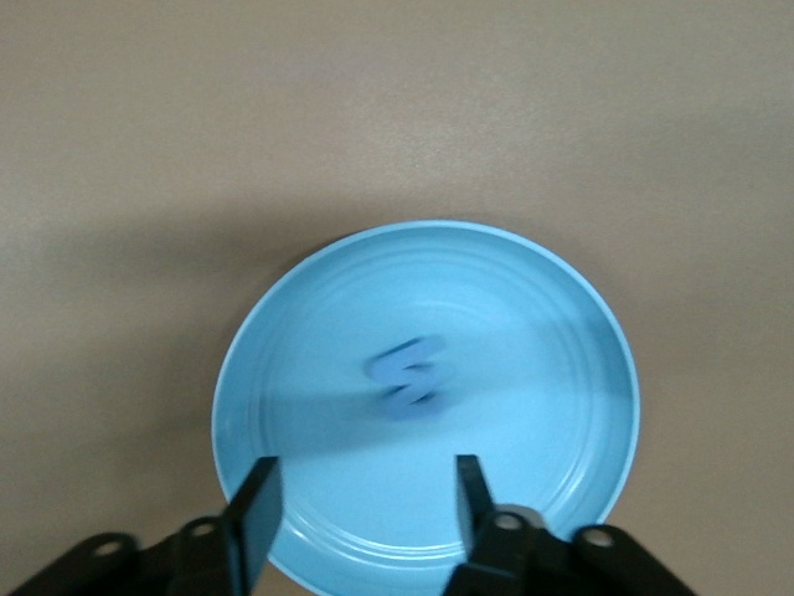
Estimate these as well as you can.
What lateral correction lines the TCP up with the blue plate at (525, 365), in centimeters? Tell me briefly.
Something like 7.4 centimeters right.
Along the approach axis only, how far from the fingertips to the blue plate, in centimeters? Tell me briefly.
Still 7.5 centimeters.
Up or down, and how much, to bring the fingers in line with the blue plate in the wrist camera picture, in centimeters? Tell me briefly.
1.9 centimeters up.
